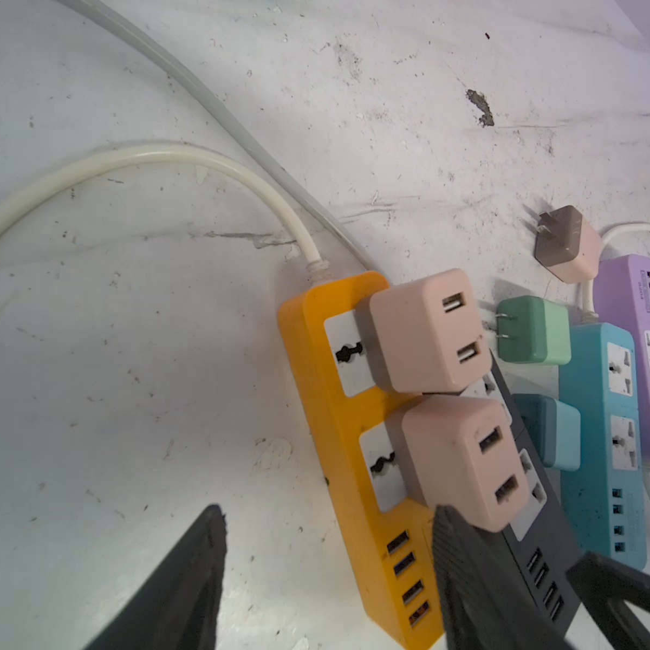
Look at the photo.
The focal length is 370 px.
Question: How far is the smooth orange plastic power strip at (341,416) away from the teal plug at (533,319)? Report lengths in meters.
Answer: 0.155

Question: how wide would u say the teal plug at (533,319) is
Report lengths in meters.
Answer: 0.050

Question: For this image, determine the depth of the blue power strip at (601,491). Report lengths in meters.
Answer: 0.246

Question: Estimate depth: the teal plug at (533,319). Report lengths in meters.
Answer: 0.237

